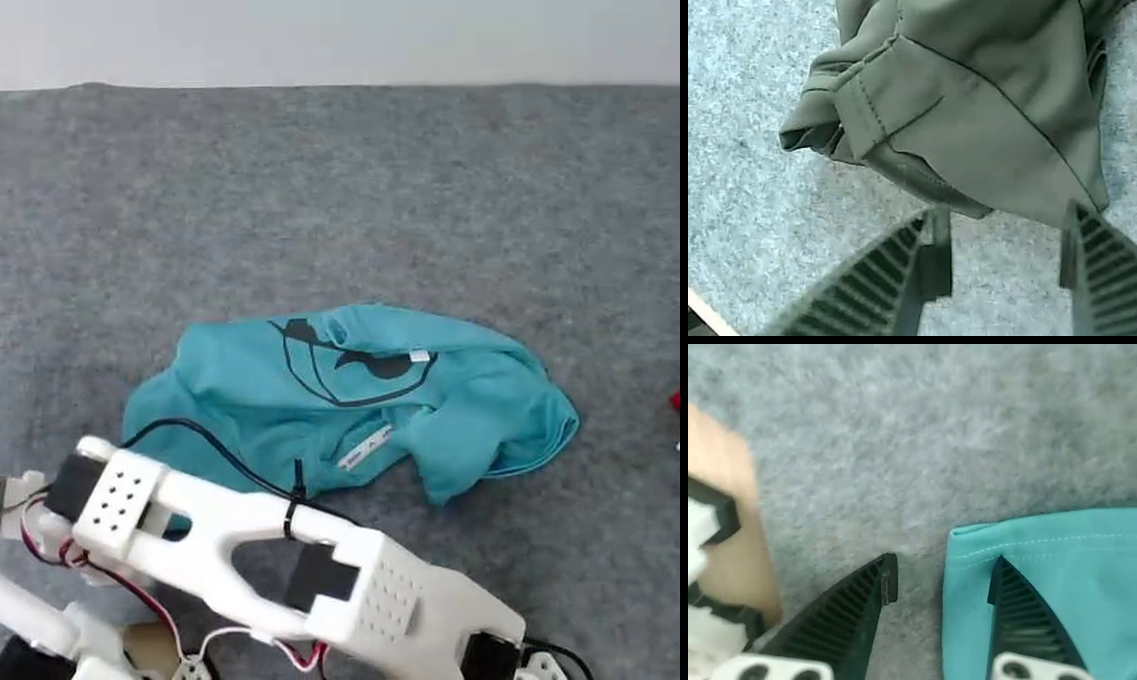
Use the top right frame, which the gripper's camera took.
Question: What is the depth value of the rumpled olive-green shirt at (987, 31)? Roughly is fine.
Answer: 22 centimetres

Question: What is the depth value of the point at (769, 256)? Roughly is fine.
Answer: 32 centimetres

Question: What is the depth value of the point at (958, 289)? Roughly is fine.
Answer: 29 centimetres

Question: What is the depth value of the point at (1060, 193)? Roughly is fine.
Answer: 25 centimetres

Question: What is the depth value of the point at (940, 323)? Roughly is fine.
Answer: 29 centimetres

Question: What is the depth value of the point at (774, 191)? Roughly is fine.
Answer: 32 centimetres

